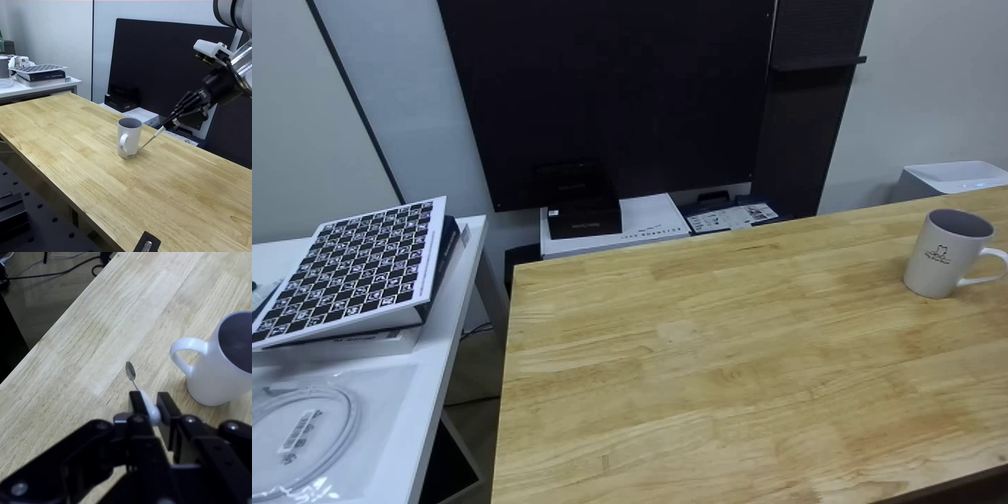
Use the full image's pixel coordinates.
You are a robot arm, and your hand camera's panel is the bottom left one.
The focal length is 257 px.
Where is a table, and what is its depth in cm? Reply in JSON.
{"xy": [89, 367], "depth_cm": 40.1}
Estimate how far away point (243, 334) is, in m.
0.303
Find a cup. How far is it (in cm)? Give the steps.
Pixel: (225, 372)
Edge pixels: (219, 323), (251, 390)
Apparent span = sqrt((251 - 219)**2 + (390 - 323)**2) = 74 px
Actual span ~ 8.4 cm
Distance = focal length * actual span / apparent span = 257 * 8.4 / 74 = 29.2 cm
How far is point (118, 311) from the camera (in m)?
0.442
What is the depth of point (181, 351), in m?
0.415
